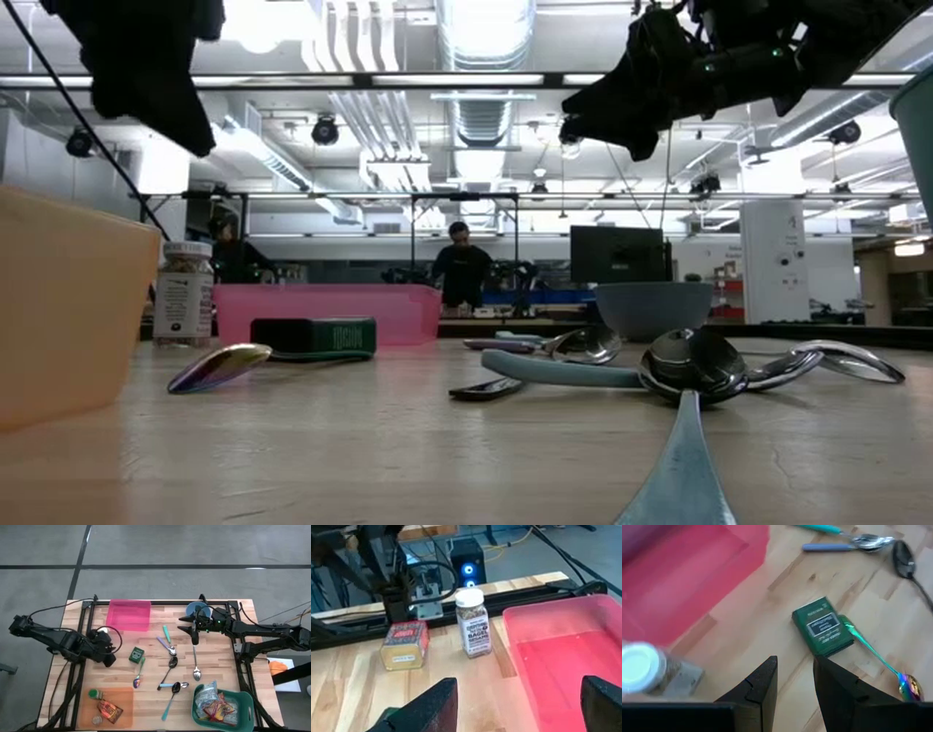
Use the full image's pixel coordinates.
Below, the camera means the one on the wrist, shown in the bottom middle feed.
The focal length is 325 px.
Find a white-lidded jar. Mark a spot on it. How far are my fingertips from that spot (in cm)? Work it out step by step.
Where the fingertips would meet: pixel (528, 697), depth: about 10.9 cm
White-lidded jar: pixel (471, 622), depth: about 52.1 cm
Ahead = object depth - fingertip depth = 52.1 - 10.9 = 41.2 cm
Right of the fingertips: about -5.2 cm
Down from the fingertips: about -5.2 cm
Straight-line distance = sqrt(ahead^2 + right^2 + down^2) = sqrt(41.2^2 + (-5.2)^2 + (-5.2)^2) = 41.9 cm
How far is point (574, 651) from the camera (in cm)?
56.4
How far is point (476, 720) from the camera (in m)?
0.439
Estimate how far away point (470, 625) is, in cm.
52.3
